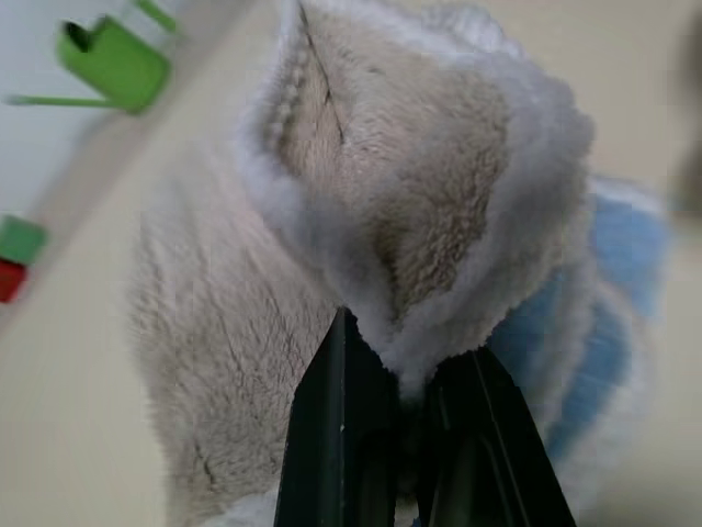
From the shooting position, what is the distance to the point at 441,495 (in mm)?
61

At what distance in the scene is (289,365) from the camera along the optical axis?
93 millimetres

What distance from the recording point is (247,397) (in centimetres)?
9.4

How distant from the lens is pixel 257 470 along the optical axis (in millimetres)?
87

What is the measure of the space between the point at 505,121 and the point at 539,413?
5.5 cm

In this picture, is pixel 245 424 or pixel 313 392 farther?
pixel 245 424

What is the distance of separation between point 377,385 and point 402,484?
17 mm

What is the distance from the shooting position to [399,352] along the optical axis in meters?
0.066

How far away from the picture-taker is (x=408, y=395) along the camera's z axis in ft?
0.215

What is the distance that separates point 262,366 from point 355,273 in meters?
0.039

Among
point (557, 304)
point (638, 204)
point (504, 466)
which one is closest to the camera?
point (504, 466)

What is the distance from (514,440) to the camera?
0.201 feet

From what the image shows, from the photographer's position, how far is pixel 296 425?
0.203 feet

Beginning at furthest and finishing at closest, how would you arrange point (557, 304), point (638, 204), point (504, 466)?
point (638, 204) → point (557, 304) → point (504, 466)

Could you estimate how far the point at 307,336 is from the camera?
0.094m

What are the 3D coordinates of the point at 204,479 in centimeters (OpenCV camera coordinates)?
(-3.0, 4.6, 9.3)

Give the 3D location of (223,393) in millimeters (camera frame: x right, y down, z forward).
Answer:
(-27, 29, 97)

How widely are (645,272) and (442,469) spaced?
7.2 centimetres

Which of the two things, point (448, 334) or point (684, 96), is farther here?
point (684, 96)

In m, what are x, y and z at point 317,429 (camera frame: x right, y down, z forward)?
(-0.004, 0.023, 0.060)

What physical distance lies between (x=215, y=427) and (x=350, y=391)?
47 mm

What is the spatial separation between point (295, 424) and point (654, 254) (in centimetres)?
9.4

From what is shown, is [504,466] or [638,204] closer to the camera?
[504,466]
